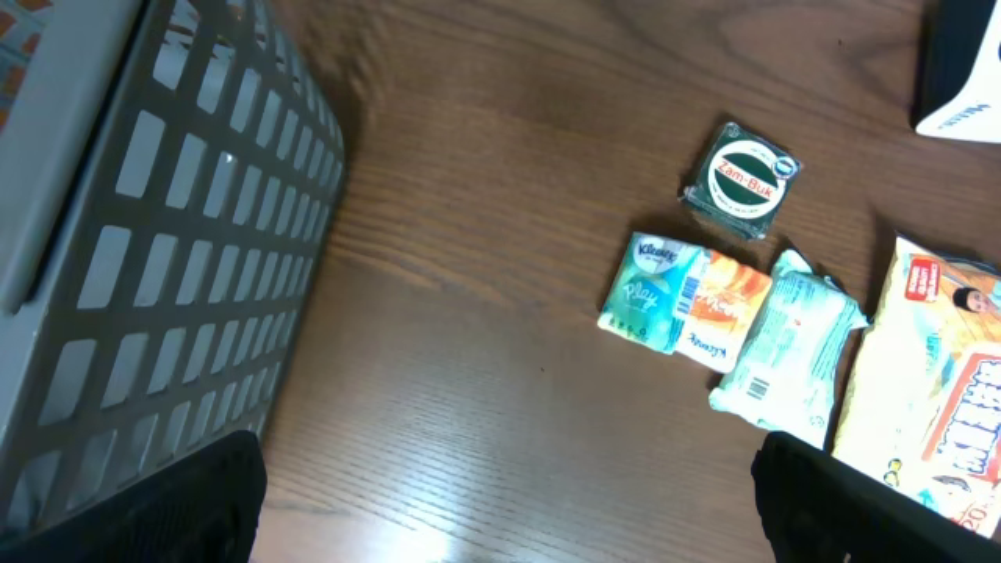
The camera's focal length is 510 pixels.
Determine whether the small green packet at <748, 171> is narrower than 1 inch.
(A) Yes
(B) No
(B)
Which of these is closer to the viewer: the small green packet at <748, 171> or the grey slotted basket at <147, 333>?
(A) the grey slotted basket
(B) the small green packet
(A)
